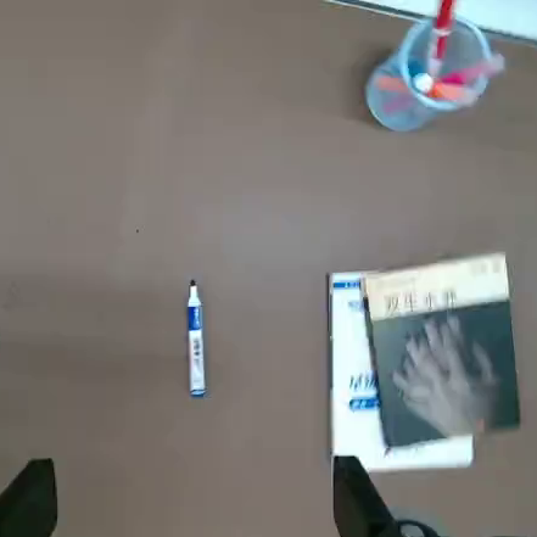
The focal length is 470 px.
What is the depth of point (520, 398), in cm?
58.2
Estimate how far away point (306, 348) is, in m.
0.565
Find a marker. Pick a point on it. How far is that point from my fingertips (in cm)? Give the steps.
Where the fingertips would meet: at (198, 459), depth ≈ 15.6 cm
Marker: at (194, 303), depth ≈ 54.4 cm
Forward = object depth - fingertip depth = 54.4 - 15.6 = 38.8 cm
Right of the fingertips ≈ -2.6 cm
Down from the fingertips ≈ -4.4 cm
Total distance = sqrt(forward^2 + right^2 + down^2) = sqrt(38.8^2 + (-2.6)^2 + (-4.4)^2) = 39.1 cm
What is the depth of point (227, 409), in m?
0.565
